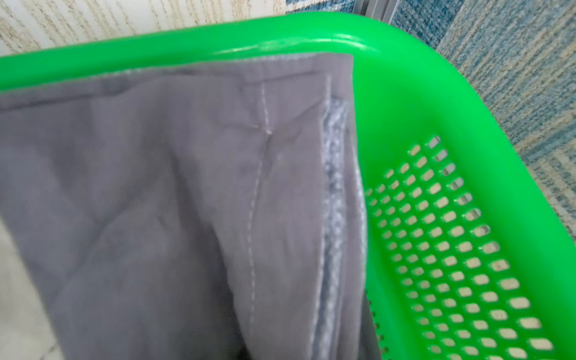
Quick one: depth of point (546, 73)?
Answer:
From the lens, point (546, 73) is about 199 mm away.
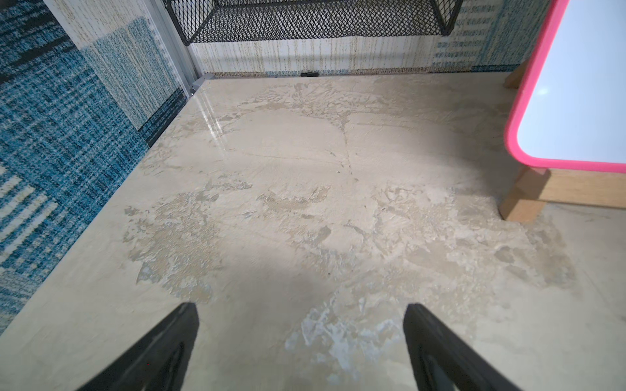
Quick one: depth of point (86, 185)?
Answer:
From the lens, point (86, 185) is about 274 mm away.
